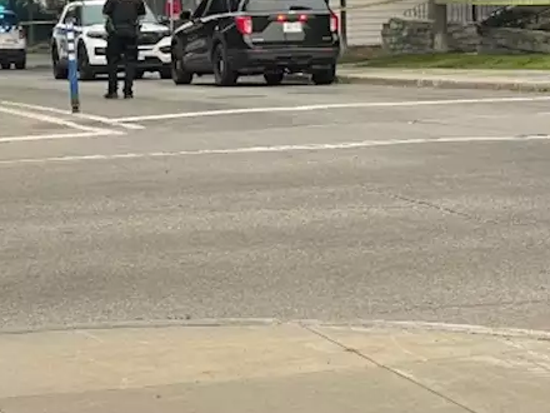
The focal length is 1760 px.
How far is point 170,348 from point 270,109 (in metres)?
16.1

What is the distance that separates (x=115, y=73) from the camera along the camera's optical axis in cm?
2789

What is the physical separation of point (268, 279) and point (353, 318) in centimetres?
123

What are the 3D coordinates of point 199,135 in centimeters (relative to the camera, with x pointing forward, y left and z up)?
(1986, 85, 80)

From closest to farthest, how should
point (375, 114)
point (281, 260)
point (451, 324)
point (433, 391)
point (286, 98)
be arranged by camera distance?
point (433, 391)
point (451, 324)
point (281, 260)
point (375, 114)
point (286, 98)

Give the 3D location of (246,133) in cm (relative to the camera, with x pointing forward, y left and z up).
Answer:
(1986, 32, 82)

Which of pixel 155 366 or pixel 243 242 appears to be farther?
pixel 243 242

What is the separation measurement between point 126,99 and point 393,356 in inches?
811

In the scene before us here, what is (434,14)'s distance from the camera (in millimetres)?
41326

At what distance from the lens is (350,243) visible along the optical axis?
11251 mm

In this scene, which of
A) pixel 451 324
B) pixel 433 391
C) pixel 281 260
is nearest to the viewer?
pixel 433 391

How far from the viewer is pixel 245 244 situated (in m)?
11.3

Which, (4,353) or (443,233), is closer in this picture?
(4,353)

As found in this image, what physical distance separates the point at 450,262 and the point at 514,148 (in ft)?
22.1

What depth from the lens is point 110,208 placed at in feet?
43.3

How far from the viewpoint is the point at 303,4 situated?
3145 centimetres

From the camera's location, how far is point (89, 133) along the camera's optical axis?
21224 mm

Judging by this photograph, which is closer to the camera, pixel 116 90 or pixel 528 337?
pixel 528 337

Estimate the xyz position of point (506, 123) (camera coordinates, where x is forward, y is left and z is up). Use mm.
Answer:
(20125, -2600, 943)

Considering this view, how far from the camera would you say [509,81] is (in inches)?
1122

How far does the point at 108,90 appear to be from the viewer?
28.8 m

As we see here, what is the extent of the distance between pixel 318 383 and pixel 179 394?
572 millimetres

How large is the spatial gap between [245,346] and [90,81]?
3073 cm
